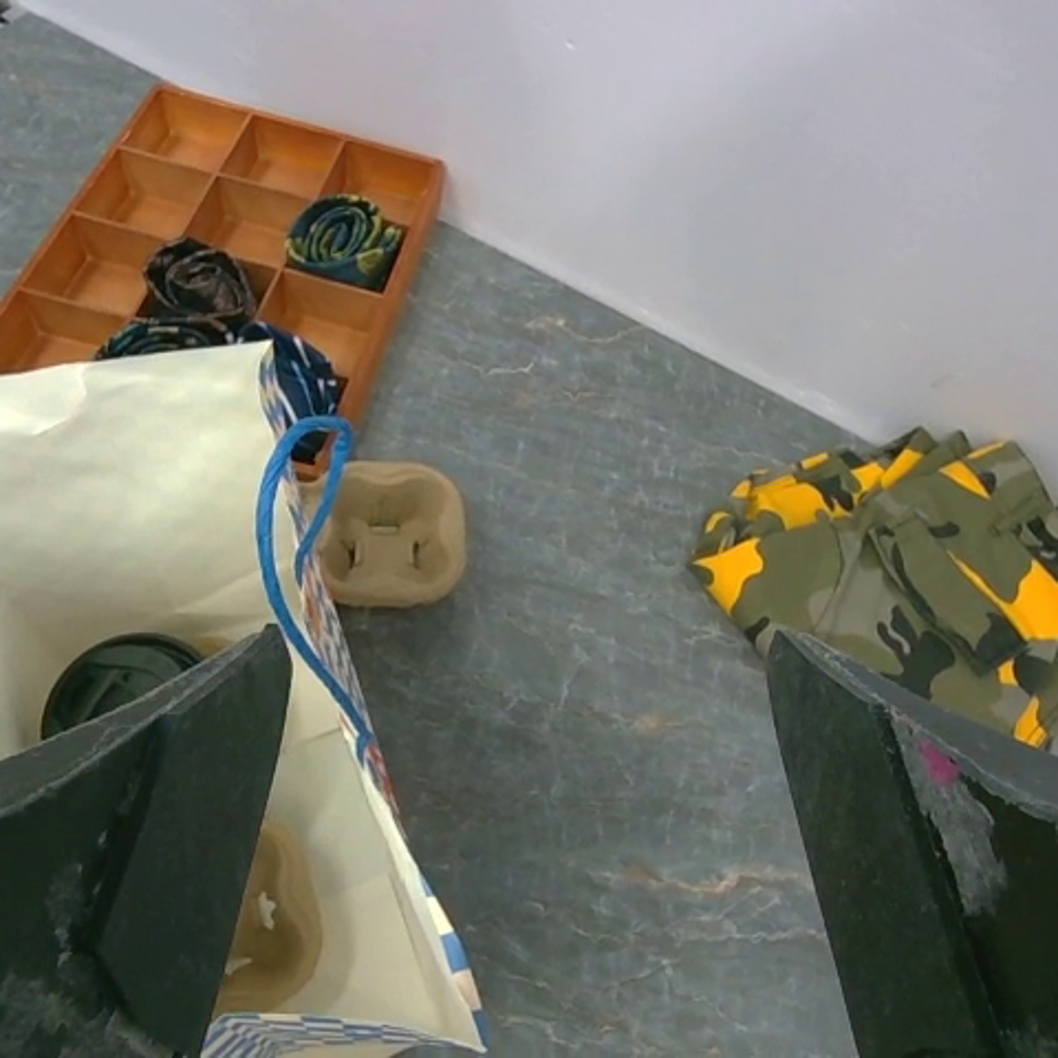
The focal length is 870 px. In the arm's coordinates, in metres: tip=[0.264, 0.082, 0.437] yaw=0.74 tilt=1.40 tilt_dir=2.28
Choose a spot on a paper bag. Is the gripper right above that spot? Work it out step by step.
Paper bag: pixel (36, 508)
Going straight down, the gripper lands at: (413, 923)
Error right in the image ~ -0.190 m
Error up in the image ~ 0.149 m
Image right, in the arm's axes = (cos(yaw), sin(yaw)) = (cos(0.74), sin(0.74)) = (0.738, 0.674)
Image up, in the arm's axes = (-sin(yaw), cos(yaw)) = (-0.674, 0.738)
Move = error right * image right + error up * image up = -0.190 * (0.738, 0.674) + 0.149 * (-0.674, 0.738) = (-0.241, -0.018) m
New position = tip + move = (0.264, 0.082) + (-0.241, -0.018) = (0.023, 0.064) m
Distance to move = sqrt((-0.241)**2 + (-0.018)**2) = 0.242 m
Lined up (within 0.02 m)? 0.242 >= 0.02, so no
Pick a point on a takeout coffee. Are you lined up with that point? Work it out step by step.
Takeout coffee: pixel (120, 679)
Going straight down, the gripper lands at: (413, 923)
Error right in the image ~ -0.156 m
Error up in the image ~ 0.094 m
Image right, in the arm's axes = (cos(yaw), sin(yaw)) = (cos(0.74), sin(0.74)) = (0.738, 0.674)
Image up, in the arm's axes = (-sin(yaw), cos(yaw)) = (-0.674, 0.738)
Move = error right * image right + error up * image up = -0.156 * (0.738, 0.674) + 0.094 * (-0.674, 0.738) = (-0.178, -0.036) m
New position = tip + move = (0.264, 0.082) + (-0.178, -0.036) = (0.086, 0.046) m
Distance to move = sqrt((-0.178)**2 + (-0.036)**2) = 0.182 m
Lined up (within 0.02 m)? 0.182 >= 0.02, so no
